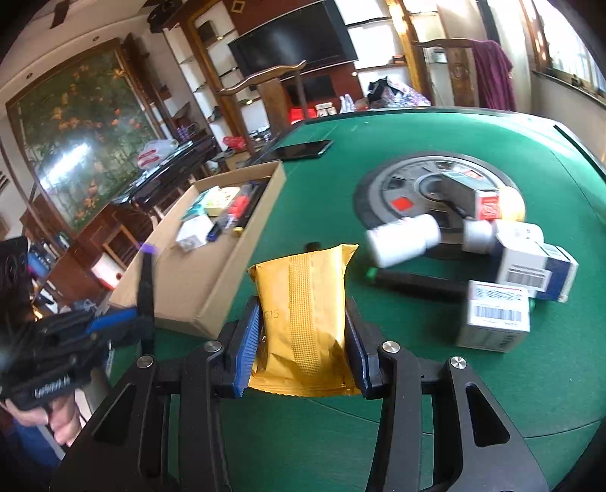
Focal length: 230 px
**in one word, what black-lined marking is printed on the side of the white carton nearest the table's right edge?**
Barcode

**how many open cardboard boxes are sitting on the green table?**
Just one

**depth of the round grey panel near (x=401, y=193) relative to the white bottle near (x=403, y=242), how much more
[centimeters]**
Approximately 8.8 cm

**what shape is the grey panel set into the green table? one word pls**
Round

